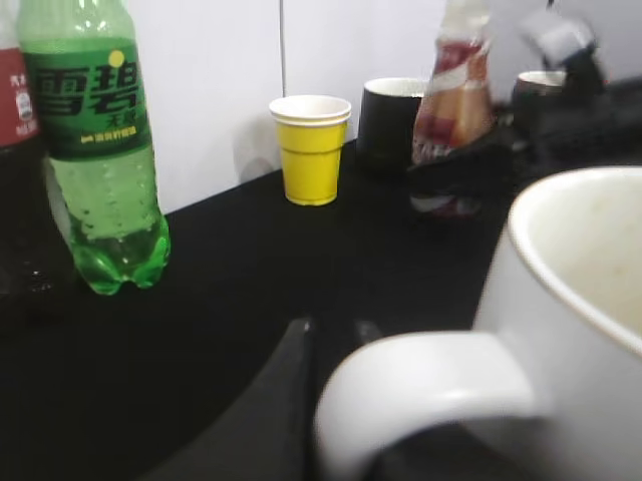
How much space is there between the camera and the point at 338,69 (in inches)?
21.62

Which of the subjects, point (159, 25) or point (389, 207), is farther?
point (389, 207)

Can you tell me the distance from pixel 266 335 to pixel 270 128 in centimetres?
26.8

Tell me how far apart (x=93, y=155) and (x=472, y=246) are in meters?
0.26

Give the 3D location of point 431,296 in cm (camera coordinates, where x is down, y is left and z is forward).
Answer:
(4.6, -7.0, 31.3)

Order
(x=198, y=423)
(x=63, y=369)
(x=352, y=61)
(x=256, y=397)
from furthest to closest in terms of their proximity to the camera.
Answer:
(x=352, y=61) > (x=63, y=369) > (x=198, y=423) > (x=256, y=397)

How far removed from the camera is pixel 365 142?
493mm

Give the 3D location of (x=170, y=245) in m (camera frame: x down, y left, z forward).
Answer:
(0.016, 0.113, 0.371)

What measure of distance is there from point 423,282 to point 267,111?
24.9cm

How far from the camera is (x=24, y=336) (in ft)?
0.91

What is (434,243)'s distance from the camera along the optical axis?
37.5 centimetres

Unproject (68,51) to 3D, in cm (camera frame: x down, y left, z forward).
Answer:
(-8.8, 12.8, 25.4)

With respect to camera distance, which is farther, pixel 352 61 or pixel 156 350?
pixel 352 61

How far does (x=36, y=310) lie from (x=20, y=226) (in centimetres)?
4.9

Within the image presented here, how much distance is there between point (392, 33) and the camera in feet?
1.99

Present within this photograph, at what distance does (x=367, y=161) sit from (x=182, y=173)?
182mm

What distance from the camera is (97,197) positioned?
0.29 meters

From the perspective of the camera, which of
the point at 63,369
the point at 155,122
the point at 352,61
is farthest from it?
the point at 352,61

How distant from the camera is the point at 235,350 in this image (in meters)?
0.27

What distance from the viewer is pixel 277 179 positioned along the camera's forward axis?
1.608 ft

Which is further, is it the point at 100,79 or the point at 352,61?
the point at 352,61

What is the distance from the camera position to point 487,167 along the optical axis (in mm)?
325

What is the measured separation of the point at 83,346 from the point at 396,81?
39.5 centimetres
